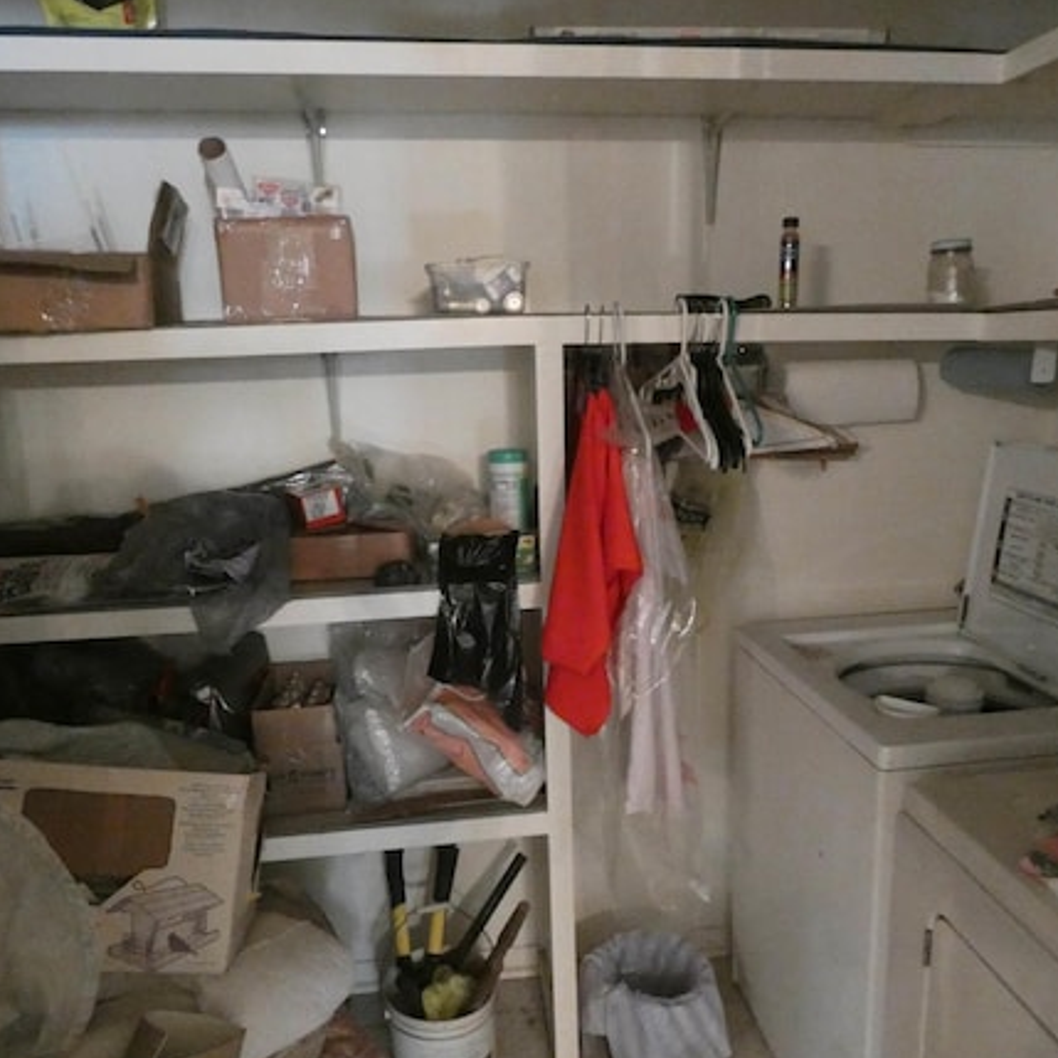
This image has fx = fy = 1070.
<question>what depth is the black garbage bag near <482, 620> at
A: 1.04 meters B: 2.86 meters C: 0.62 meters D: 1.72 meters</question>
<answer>D: 1.72 meters</answer>
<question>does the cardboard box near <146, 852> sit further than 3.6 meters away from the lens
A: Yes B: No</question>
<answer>B: No</answer>
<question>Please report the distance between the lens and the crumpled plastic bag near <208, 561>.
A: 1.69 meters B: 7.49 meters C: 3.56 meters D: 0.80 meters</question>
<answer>A: 1.69 meters</answer>
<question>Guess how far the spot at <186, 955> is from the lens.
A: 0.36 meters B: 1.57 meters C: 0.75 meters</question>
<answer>B: 1.57 meters</answer>
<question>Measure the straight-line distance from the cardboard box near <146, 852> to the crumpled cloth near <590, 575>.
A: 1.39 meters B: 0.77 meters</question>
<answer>B: 0.77 meters</answer>
